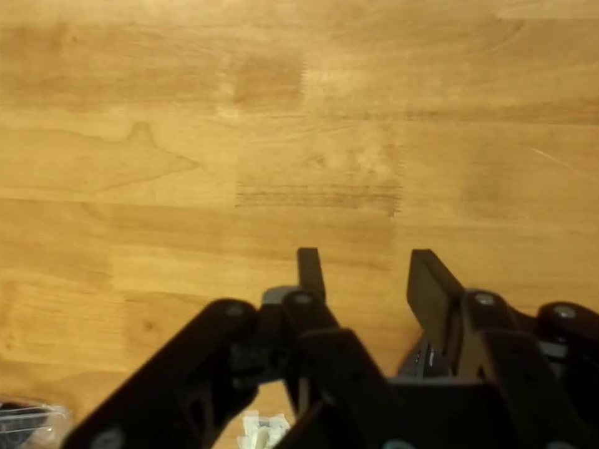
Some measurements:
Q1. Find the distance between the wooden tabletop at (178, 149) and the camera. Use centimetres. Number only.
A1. 38.9

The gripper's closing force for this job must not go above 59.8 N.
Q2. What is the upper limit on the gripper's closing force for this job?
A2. 59.8 N

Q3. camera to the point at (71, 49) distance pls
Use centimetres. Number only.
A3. 38.9

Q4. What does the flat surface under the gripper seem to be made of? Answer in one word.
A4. Wood

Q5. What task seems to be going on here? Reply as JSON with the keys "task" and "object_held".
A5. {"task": "unclear; an open gripper is positioned over a mostly empty surface", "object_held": null}

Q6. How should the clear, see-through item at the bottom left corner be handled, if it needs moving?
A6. Grip it gently by its edges so that it doesn't get crushed or scratched.

